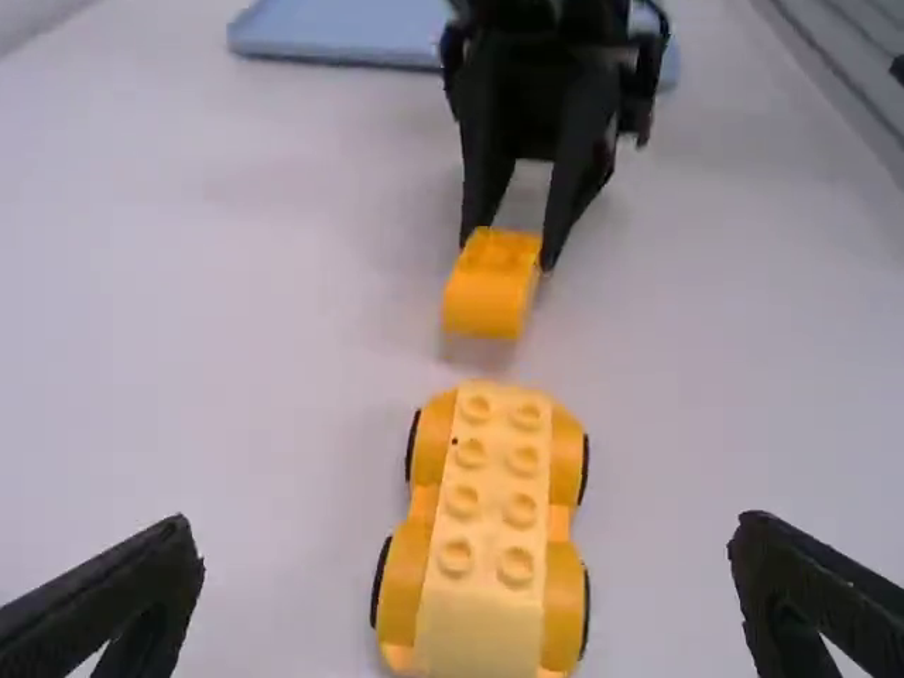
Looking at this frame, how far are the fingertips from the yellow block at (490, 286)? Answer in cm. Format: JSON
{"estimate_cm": 14.0}
